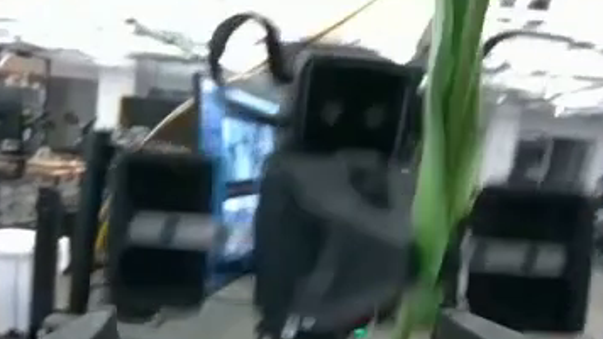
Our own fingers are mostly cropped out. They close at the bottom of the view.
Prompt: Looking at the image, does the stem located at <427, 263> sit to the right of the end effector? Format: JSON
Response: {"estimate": true}

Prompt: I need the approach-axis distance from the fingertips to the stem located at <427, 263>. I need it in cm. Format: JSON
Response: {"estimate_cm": 2.9}

